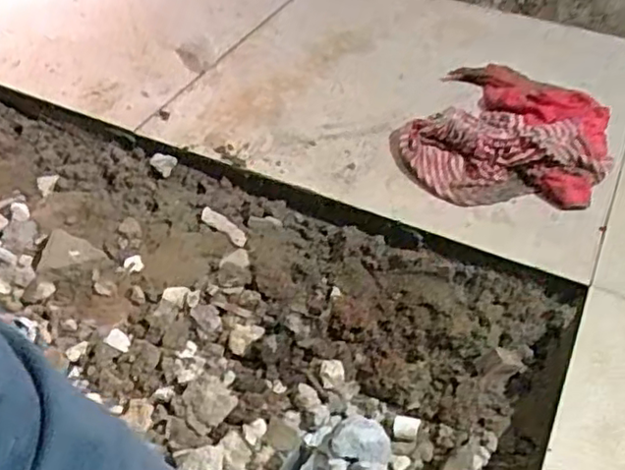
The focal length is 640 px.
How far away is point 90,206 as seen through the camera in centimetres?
69.0

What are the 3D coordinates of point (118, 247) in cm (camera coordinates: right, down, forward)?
(-20.0, 1.3, 65.7)

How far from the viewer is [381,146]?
73.7cm

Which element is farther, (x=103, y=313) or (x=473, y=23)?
(x=473, y=23)

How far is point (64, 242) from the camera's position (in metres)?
0.65

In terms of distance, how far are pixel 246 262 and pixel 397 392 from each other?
0.20 meters

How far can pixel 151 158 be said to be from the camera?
72.9cm

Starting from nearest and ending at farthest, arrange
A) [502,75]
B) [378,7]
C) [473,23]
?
[502,75] < [473,23] < [378,7]

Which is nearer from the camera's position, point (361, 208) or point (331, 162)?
point (361, 208)

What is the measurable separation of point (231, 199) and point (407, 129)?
0.21m

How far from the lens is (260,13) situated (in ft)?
3.29

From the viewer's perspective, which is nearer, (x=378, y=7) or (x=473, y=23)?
(x=473, y=23)

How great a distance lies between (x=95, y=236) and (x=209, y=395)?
25.2cm

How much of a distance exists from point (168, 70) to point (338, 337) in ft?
1.52

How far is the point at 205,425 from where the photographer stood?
50.4 cm

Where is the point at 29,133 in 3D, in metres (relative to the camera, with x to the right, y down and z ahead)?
(-0.353, -0.127, 0.800)

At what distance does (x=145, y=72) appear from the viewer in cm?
85.7

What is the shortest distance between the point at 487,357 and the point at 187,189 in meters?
0.37

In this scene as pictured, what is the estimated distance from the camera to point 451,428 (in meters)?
0.51

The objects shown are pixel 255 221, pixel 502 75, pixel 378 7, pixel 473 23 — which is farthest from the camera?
pixel 378 7

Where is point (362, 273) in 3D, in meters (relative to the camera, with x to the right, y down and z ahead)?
(0.048, 0.038, 0.622)

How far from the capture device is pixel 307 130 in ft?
2.44

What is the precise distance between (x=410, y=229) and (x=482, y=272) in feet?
0.27
